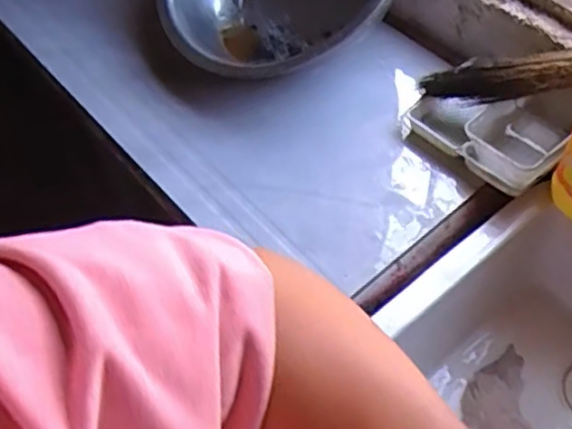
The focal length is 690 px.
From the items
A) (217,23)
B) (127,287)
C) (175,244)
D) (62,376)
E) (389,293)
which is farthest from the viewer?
(217,23)

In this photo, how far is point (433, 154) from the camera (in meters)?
0.988

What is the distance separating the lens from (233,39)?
45.28 inches

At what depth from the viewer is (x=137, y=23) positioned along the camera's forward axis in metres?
1.174

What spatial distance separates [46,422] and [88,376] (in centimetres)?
1.8

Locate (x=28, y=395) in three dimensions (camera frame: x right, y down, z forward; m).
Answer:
(-0.083, 0.058, 0.242)

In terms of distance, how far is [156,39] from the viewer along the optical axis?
3.763 ft

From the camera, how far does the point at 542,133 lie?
1.000m

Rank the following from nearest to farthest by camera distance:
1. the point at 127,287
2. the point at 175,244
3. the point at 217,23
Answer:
1. the point at 127,287
2. the point at 175,244
3. the point at 217,23

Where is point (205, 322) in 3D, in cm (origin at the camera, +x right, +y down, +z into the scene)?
(-3.1, 4.2, 28.1)

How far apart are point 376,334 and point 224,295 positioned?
3.27 inches

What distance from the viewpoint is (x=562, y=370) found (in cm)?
97.5

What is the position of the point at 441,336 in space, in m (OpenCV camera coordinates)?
(0.198, 0.154, 0.883)

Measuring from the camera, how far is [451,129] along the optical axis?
3.102 feet

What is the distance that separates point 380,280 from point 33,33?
771 mm

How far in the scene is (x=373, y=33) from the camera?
1.015 m

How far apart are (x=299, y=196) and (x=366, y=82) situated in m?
0.249

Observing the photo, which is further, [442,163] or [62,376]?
[442,163]

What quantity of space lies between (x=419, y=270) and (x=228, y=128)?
366 mm

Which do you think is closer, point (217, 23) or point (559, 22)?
point (559, 22)

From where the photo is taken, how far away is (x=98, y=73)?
3.845 ft

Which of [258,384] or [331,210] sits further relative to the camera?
[331,210]

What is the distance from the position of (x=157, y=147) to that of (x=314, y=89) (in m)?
0.249
